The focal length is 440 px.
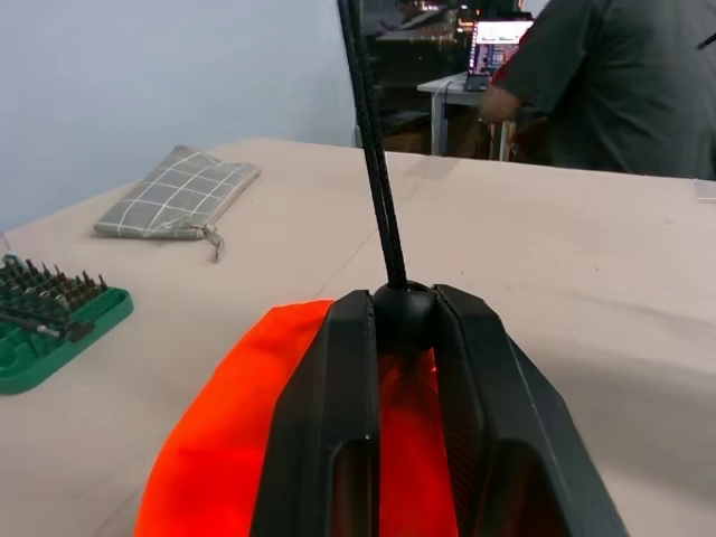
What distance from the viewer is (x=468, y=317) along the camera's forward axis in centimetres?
8.1

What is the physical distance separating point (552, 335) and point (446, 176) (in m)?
0.337

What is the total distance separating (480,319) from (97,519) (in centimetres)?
22.8

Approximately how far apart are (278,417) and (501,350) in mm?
37

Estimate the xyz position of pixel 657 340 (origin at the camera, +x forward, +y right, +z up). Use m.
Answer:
(0.305, 0.210, -0.049)

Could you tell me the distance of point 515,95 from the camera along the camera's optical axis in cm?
94.5

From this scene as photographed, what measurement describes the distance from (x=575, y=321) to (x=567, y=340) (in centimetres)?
2.6

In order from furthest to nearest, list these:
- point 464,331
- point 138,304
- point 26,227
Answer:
point 26,227 > point 138,304 > point 464,331

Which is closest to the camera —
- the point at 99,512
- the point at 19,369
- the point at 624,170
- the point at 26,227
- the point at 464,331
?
the point at 464,331

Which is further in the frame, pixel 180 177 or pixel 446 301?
pixel 180 177

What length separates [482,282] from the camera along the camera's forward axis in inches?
14.83

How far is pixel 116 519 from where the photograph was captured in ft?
0.696

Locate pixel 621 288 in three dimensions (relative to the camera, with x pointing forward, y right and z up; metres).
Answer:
(0.361, 0.218, -0.014)

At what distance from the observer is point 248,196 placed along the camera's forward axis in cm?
56.6

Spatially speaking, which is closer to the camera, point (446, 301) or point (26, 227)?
point (446, 301)

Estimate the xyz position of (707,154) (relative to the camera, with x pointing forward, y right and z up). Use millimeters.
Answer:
(883, 711, 235)

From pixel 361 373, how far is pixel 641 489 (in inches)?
8.55

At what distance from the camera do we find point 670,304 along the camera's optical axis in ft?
1.113

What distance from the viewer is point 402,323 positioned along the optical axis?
0.093m

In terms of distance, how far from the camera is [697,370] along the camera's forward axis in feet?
0.912

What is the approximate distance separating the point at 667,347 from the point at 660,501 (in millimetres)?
130

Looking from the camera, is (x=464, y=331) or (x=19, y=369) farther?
(x=19, y=369)

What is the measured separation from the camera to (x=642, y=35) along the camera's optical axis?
2.642 ft
